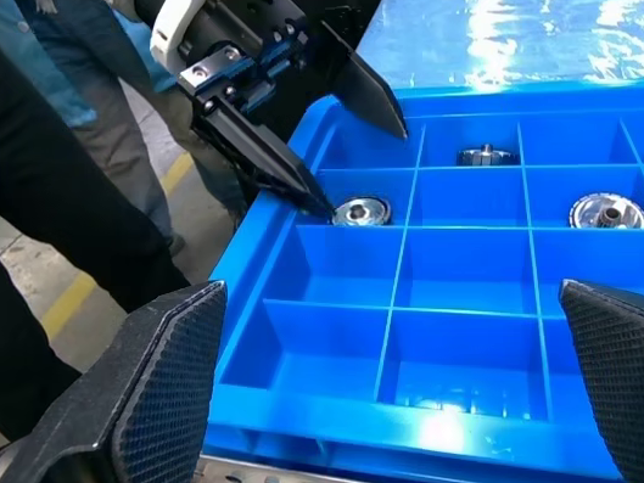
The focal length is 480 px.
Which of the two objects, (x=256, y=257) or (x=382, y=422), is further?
(x=256, y=257)

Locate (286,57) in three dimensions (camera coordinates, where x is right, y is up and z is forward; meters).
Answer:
(-0.018, 0.094, 0.247)

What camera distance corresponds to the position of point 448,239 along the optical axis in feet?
0.730

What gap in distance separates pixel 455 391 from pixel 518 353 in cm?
3.0

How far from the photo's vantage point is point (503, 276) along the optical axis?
0.739ft

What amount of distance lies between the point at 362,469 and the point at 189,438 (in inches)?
3.47

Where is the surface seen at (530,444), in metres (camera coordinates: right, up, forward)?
(0.056, -0.054, 0.125)

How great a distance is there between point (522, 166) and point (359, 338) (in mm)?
121

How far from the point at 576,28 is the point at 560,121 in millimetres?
266

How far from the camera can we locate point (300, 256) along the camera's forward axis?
245 millimetres

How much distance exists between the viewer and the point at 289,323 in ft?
0.693

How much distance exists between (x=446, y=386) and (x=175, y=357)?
0.495ft

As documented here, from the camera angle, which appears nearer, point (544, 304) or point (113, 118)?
point (544, 304)

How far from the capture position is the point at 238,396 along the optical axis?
0.514 feet

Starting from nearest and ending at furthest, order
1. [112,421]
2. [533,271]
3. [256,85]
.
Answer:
[112,421] → [533,271] → [256,85]

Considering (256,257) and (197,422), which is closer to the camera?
(197,422)

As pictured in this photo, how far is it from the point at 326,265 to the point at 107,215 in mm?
630

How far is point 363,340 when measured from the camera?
0.679 feet

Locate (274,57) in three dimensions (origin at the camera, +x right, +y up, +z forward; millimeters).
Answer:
(-24, 91, 238)

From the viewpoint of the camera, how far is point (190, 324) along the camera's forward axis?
0.269ft

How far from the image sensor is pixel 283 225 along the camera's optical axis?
23.6 centimetres

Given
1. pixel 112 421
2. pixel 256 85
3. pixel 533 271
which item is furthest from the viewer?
pixel 256 85

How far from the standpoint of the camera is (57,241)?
756 mm
